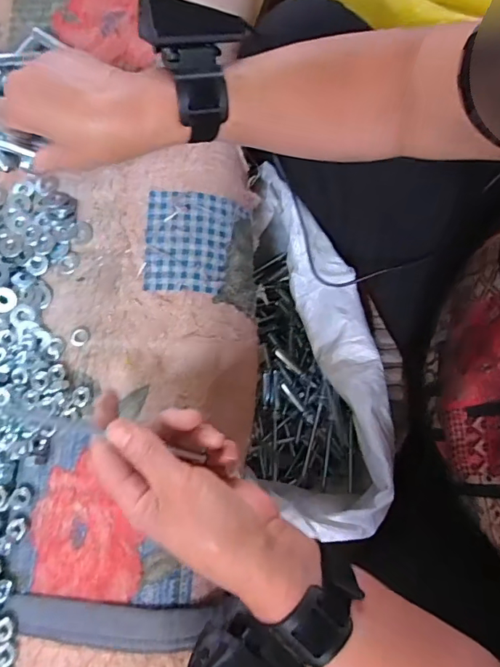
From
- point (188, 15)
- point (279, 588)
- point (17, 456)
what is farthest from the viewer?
point (17, 456)

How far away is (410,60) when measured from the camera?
34.3 centimetres

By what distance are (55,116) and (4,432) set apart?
0.759 feet

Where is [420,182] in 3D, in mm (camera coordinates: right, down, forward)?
(160, -143, 457)

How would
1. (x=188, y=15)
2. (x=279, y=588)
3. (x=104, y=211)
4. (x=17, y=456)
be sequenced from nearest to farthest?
(x=279, y=588)
(x=188, y=15)
(x=17, y=456)
(x=104, y=211)

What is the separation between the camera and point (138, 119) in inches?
13.27

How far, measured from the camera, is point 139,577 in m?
0.344

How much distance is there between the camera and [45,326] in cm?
39.0

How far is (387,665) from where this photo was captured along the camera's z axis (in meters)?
0.273

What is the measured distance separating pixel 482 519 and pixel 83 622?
28.9 centimetres

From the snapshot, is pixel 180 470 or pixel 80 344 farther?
pixel 80 344

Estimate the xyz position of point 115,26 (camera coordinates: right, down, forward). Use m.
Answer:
(-0.121, -0.275, 0.436)

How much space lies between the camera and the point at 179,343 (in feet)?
1.241

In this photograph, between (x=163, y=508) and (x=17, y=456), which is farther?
(x=17, y=456)

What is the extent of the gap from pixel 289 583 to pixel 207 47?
34.6 centimetres

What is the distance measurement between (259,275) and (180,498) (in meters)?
0.444

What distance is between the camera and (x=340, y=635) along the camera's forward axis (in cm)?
26.6

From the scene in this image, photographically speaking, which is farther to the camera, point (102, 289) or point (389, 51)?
point (102, 289)

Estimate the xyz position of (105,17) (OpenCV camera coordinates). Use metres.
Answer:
(-0.131, -0.286, 0.440)

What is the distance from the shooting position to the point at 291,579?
26.8 centimetres

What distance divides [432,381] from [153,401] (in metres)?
0.243

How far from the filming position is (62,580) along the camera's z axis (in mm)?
346

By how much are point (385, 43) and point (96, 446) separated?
342 mm
